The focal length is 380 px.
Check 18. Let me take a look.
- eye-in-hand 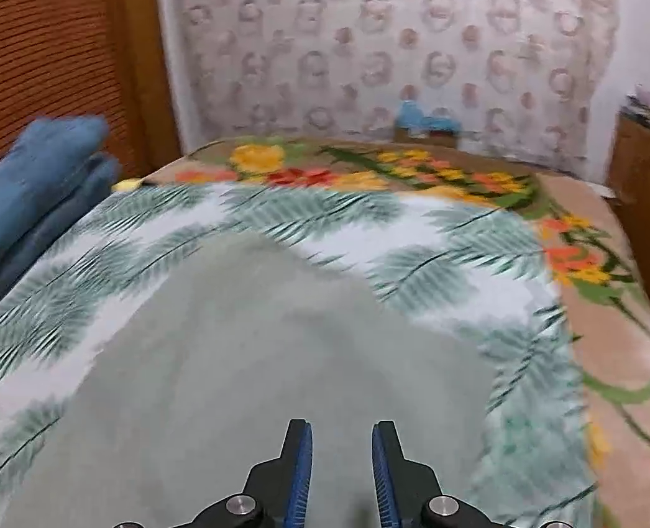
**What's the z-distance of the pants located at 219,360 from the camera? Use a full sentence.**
From where the picture was taken, the pants located at 219,360 is about 21.8 cm away.

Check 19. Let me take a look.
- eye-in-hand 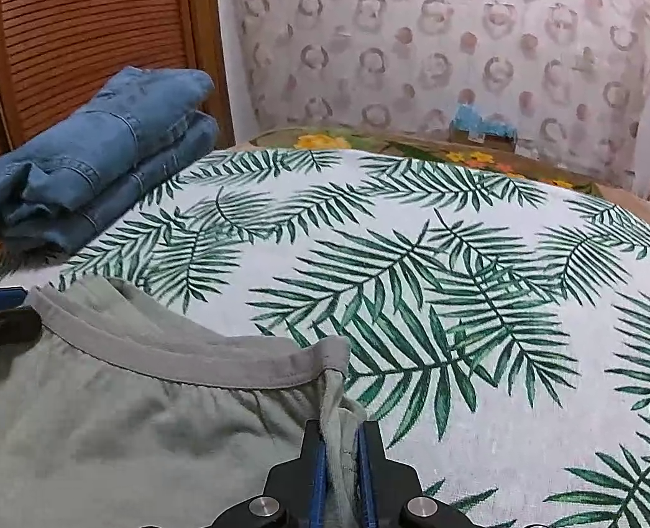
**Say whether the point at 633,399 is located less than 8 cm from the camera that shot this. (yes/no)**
no

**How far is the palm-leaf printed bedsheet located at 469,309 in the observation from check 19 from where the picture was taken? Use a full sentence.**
Looking through the camera, the palm-leaf printed bedsheet located at 469,309 in the observation from check 19 is about 20.1 cm away.

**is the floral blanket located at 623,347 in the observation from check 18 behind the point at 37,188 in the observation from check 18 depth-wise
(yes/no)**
yes

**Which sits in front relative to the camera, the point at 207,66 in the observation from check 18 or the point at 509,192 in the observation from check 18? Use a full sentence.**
Of the point at 207,66 in the observation from check 18 and the point at 509,192 in the observation from check 18, the one in front from the camera's view is the point at 509,192 in the observation from check 18.

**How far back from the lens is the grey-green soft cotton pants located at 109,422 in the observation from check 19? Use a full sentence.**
Along the camera's viewing axis, the grey-green soft cotton pants located at 109,422 in the observation from check 19 is 13.4 cm out.

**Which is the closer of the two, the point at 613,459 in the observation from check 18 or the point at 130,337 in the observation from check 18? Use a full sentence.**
Between the point at 130,337 in the observation from check 18 and the point at 613,459 in the observation from check 18, the nearer to the camera turns out to be the point at 130,337 in the observation from check 18.

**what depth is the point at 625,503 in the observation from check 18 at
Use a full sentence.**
Along the camera's viewing axis, the point at 625,503 in the observation from check 18 is 29.6 cm out.

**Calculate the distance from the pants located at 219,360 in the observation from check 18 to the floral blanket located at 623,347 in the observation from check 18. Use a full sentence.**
Between the pants located at 219,360 in the observation from check 18 and the floral blanket located at 623,347 in the observation from check 18, the distance is 64.0 cm.

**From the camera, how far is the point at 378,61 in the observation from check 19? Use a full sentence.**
The depth of the point at 378,61 in the observation from check 19 is 180.3 cm.

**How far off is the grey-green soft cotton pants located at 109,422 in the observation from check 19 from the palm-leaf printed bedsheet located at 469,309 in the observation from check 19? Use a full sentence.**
The direct distance between the palm-leaf printed bedsheet located at 469,309 in the observation from check 19 and the grey-green soft cotton pants located at 109,422 in the observation from check 19 works out to 18.6 cm.

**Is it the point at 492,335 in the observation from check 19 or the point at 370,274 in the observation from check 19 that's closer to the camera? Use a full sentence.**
Comparing the point at 492,335 in the observation from check 19 with the point at 370,274 in the observation from check 19, the nearer to the camera is the point at 492,335 in the observation from check 19.

